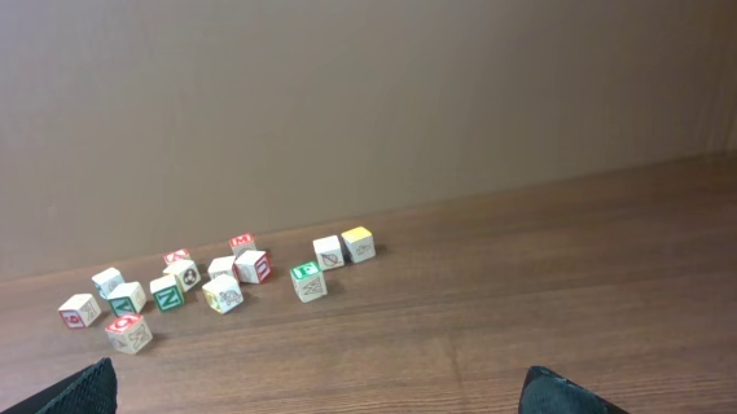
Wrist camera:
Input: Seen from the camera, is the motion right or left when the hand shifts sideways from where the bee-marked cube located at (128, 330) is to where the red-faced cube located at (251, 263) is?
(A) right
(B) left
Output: A
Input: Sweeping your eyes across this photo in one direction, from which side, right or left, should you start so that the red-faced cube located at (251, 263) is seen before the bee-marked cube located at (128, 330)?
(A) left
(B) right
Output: B
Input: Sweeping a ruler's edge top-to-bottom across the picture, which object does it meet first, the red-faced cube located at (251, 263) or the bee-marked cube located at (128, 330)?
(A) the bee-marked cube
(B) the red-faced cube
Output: B
